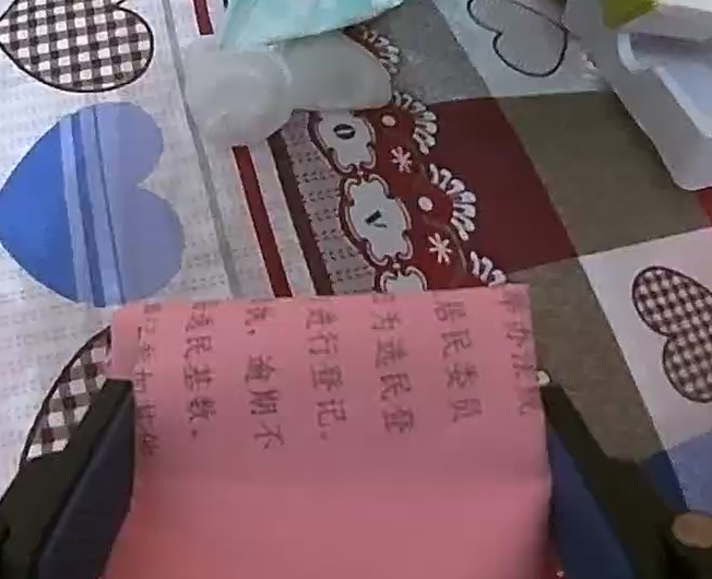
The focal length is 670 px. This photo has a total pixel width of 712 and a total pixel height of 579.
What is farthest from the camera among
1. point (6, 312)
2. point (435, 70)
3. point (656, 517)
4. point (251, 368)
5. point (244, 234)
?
point (435, 70)

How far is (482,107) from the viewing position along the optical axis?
0.270 m

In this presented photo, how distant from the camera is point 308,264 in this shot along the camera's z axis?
0.743ft

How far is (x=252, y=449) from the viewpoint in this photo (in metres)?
0.107

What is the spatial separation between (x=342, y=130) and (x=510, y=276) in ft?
0.277

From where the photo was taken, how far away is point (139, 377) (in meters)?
0.113

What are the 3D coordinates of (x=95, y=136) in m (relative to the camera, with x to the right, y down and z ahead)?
(-0.099, -0.057, 0.236)

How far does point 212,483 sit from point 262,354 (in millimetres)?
23

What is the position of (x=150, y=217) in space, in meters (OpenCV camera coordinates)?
(-0.071, -0.024, 0.225)

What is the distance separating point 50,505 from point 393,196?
0.181 meters

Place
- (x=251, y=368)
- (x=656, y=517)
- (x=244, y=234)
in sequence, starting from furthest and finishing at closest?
(x=244, y=234) → (x=251, y=368) → (x=656, y=517)

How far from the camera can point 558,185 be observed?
25.7cm

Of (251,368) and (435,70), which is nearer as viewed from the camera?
(251,368)

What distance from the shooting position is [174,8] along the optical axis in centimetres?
26.5

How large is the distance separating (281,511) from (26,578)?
0.043 m

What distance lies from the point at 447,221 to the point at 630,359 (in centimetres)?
8.5

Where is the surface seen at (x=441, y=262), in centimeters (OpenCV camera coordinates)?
(3.0, -0.9, 23.4)

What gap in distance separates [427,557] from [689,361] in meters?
0.175

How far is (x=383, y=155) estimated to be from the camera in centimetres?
25.1

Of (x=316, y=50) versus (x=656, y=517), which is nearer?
(x=656, y=517)

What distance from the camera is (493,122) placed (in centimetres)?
26.6

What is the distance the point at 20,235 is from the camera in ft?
0.701

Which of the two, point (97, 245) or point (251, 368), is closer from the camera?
point (251, 368)
